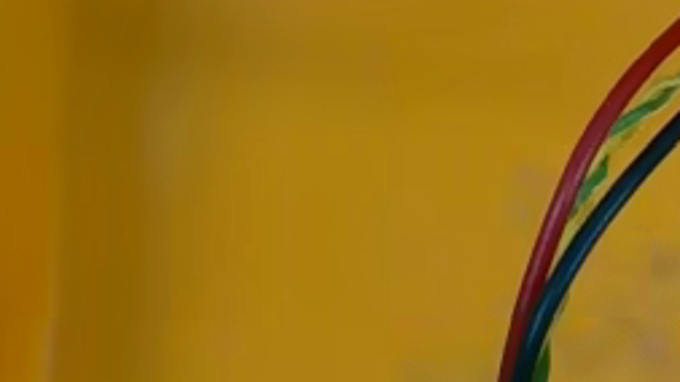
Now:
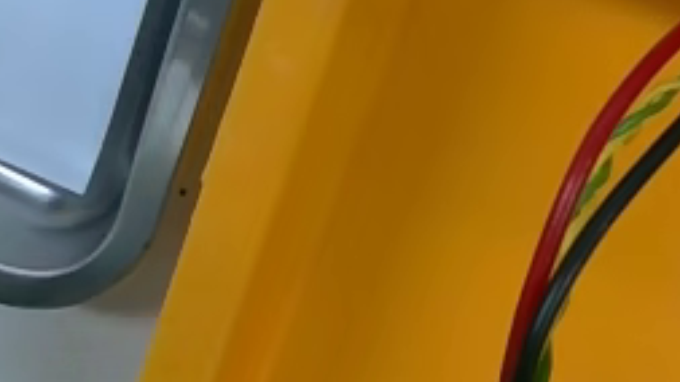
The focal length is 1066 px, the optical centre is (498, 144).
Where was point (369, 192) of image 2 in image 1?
[99, 63]
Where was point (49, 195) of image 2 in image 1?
out of view
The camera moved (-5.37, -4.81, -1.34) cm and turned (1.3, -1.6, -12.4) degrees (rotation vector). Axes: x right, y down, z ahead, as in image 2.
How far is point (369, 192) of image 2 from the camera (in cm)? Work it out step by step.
Match in image 1: (99, 63)
Lens distortion: small
With the camera's turn undone = (99, 63) rotated by (-1.3, 1.6, 12.4) degrees = (157, 8)
Disparity in x = 157 - 369 = -212 px
Pixels from centre = 157 - 498 = -341 px
Depth = (focal length * move right - pixels from centre * move ahead) / disparity = (1066 * (-5.37) - (-341) * (-1.34)) / (-212) = (-5724.42 - 456.94) / (-212) = -6181.36 / (-212) = 29.2 cm
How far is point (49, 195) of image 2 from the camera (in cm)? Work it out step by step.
Match in image 1: out of view, so can't triangulate
Depth by eye ~ 29.6 cm
